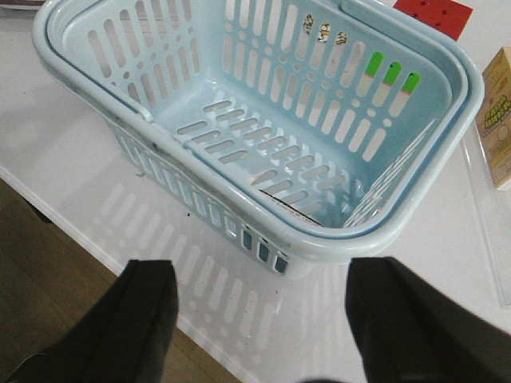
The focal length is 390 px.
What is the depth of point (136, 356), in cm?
7.6
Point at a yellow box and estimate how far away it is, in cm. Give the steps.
Location: (493, 116)
Opposite edges: (493, 58), (493, 182)
Size in pixels = 182 - 58 = 124 px
True size ~ 15.5 cm
Distance from the camera = focal length * true size / size in pixels = 390 * 15.5 / 124 = 48.8 cm
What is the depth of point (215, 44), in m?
0.47
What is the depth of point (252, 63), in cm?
46.8
